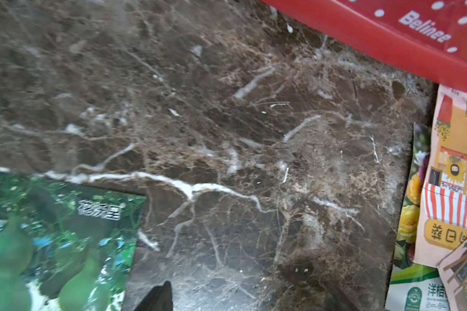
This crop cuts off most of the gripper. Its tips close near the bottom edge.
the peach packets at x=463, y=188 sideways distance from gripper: Right 8.7 inches
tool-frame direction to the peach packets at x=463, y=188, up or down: Down
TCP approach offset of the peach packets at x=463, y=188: 5.6 inches
